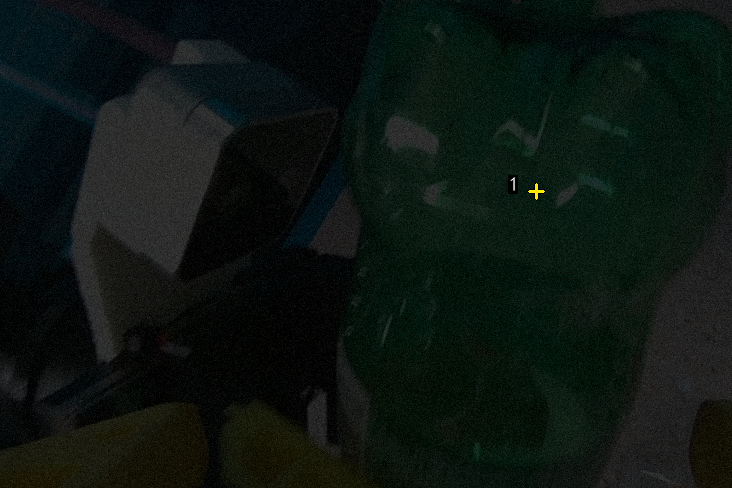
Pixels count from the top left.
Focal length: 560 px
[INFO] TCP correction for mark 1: 13 millimeters to the right, 41 millimeters up
